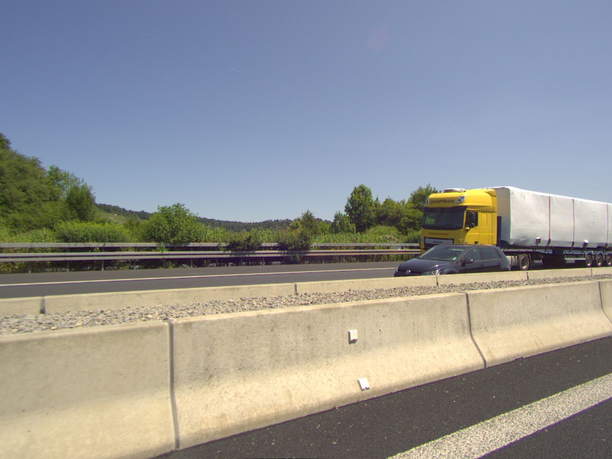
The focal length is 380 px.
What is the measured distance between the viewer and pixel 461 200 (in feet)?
61.8

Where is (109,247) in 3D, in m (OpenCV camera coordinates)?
(-9.10, 0.79, 16.97)

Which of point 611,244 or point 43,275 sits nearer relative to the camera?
point 43,275

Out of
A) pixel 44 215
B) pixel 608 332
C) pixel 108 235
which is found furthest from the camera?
pixel 44 215

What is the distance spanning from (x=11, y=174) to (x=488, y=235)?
138 ft

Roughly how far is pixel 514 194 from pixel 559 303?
16.3 metres

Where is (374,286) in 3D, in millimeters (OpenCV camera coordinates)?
(1254, 1012, 7005)

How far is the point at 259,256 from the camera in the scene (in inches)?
816

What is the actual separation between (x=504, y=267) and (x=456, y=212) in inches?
464

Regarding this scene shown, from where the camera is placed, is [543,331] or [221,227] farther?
[221,227]

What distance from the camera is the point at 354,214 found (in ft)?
219

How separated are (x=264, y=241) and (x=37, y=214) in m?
27.9

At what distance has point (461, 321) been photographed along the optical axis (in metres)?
4.52

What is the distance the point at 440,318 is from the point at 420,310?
323 millimetres

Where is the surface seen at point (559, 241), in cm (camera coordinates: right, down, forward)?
(1426, 65, 2197)

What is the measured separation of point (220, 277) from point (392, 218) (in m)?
54.5

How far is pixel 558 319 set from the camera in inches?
225

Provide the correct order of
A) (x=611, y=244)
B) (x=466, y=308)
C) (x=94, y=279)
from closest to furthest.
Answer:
(x=466, y=308)
(x=94, y=279)
(x=611, y=244)

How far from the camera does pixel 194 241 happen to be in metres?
18.4

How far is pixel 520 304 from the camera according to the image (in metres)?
5.27

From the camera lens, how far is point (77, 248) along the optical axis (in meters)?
16.0

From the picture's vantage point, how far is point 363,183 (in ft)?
223

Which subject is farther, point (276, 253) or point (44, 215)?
point (44, 215)
